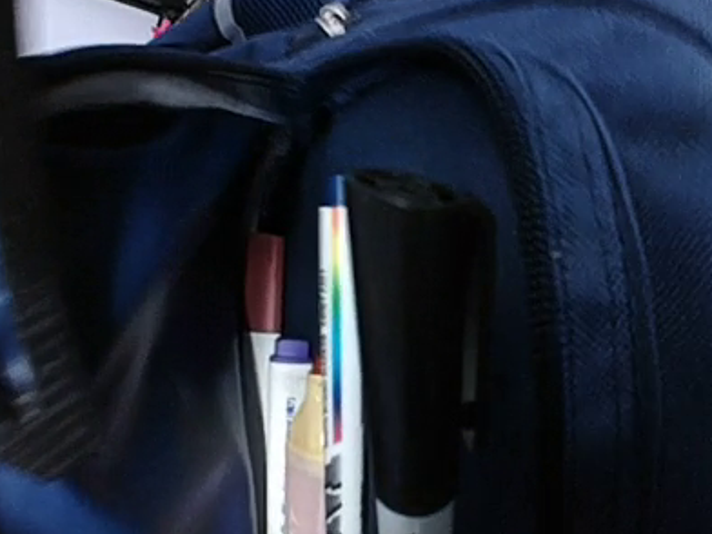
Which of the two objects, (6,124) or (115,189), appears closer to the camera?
(6,124)

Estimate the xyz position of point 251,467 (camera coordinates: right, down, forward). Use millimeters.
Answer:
(-31, 59, 177)

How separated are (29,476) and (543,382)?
0.317 ft

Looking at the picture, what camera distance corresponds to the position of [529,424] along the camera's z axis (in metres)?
0.107

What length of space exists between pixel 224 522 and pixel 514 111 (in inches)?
5.18

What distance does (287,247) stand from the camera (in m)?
0.180

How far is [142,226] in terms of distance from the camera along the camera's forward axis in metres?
0.127

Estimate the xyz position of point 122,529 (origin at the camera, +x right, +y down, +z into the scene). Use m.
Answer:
(-0.053, 0.058, 0.124)

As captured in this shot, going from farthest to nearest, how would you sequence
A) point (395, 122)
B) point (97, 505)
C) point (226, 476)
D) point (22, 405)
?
point (226, 476) > point (395, 122) > point (97, 505) > point (22, 405)

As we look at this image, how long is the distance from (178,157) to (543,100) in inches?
3.09

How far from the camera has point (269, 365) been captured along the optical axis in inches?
7.04

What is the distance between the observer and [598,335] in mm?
102

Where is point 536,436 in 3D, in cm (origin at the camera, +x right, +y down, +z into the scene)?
(3.2, 3.1, 10.6)

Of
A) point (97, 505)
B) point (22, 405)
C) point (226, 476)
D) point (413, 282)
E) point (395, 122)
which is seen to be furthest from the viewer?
point (226, 476)

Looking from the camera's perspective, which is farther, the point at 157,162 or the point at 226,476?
the point at 226,476

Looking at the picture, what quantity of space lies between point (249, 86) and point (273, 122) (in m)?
0.017

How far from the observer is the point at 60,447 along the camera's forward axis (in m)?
0.102

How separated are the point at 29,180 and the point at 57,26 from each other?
60.8 centimetres

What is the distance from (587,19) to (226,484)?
0.149 metres

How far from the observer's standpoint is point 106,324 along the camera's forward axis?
11.9 centimetres

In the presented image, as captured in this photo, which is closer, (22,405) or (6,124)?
(6,124)

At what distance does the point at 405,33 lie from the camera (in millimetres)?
144

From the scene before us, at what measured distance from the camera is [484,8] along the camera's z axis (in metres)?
0.136
